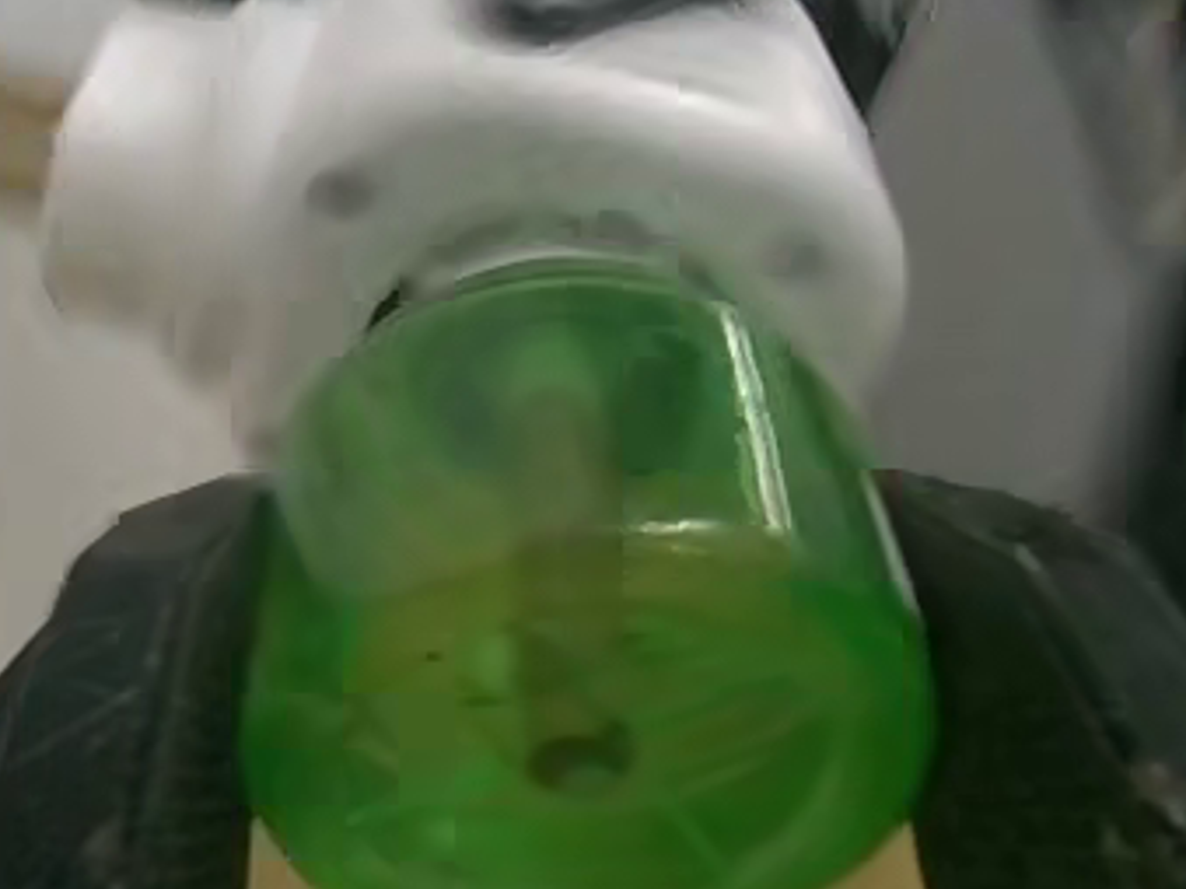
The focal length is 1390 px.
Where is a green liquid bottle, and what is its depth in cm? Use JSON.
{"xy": [589, 691], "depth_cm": 8.1}
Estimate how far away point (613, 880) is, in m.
0.088
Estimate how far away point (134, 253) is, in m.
0.121
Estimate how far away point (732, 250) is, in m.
0.111
